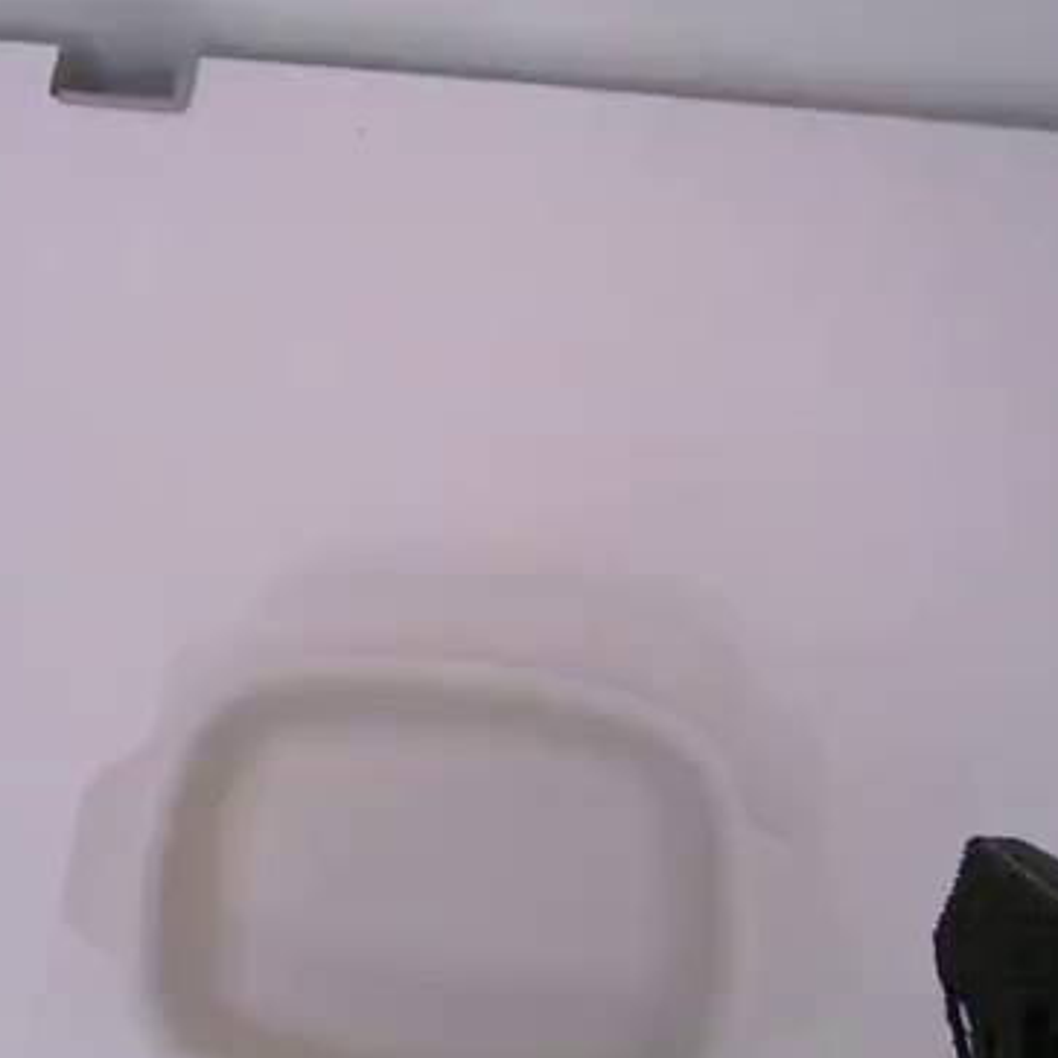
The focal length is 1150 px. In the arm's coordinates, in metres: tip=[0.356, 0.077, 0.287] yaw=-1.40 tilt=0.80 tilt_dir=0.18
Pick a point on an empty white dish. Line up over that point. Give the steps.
Empty white dish: pixel (456, 872)
Going straight down, the gripper lands at: (429, 910)
Offset right in the image ~ 0.009 m
Offset up in the image ~ 0.013 m
Image right, in the arm's axes = (cos(yaw), sin(yaw)) = (cos(-1.40), sin(-1.40)) = (0.170, -0.985)
Image up, in the arm's axes = (-sin(yaw), cos(yaw)) = (0.985, 0.170)
Move = offset right * image right + offset up * image up = 0.009 * (0.170, -0.985) + 0.013 * (0.985, 0.170) = (0.014, -0.007) m
New position = tip + move = (0.356, 0.077) + (0.014, -0.007) = (0.370, 0.070) m
Length of the move = sqrt(0.014**2 + (-0.007)**2) = 0.016 m
Lined up to begin with (within 0.02 m)? 0.016 < 0.02, so yes
